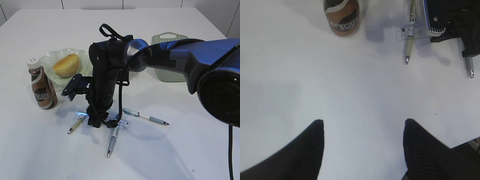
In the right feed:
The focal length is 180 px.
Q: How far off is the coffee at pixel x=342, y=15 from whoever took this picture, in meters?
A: Roughly 0.275 meters
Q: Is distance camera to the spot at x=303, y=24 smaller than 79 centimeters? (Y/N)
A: Y
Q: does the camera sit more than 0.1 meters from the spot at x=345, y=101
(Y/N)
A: Y
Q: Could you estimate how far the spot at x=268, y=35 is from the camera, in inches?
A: Roughly 14.3 inches
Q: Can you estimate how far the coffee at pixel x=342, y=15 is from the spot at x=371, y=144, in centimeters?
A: Roughly 23.2 centimeters
